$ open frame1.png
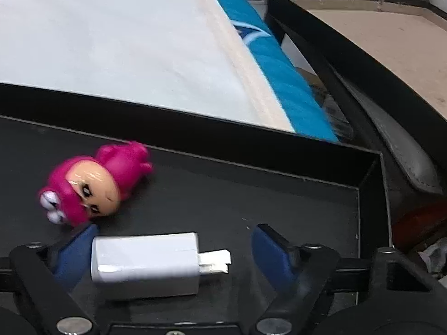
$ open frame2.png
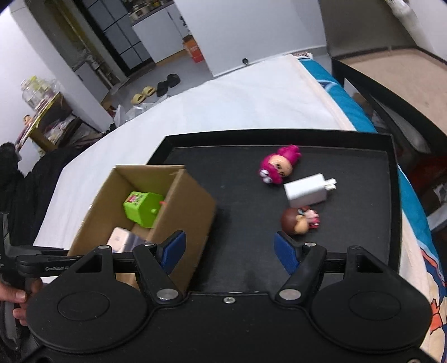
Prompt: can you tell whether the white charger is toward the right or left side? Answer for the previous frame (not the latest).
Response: Left.

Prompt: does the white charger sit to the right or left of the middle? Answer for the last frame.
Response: Right.

